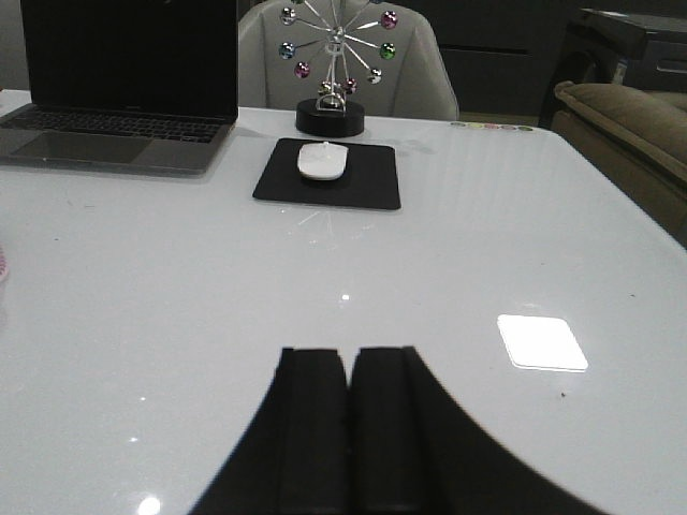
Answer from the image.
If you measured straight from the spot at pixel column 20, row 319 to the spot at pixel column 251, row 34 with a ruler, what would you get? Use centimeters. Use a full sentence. The distance from the spot at pixel column 20, row 319 to the spot at pixel column 251, row 34 is 73.6 centimeters.
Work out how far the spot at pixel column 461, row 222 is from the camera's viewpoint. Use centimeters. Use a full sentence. The distance between the lens and the spot at pixel column 461, row 222 is 56.0 centimeters.
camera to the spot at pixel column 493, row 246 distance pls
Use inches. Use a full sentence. The camera sees the spot at pixel column 493, row 246 at a depth of 20.5 inches.
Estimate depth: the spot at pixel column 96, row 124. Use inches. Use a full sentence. Measured from the camera, the spot at pixel column 96, row 124 is 28.2 inches away.
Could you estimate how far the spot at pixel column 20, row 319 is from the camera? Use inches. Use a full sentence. In camera coordinates, the spot at pixel column 20, row 319 has a depth of 14.9 inches.
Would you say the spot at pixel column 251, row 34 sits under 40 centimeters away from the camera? No
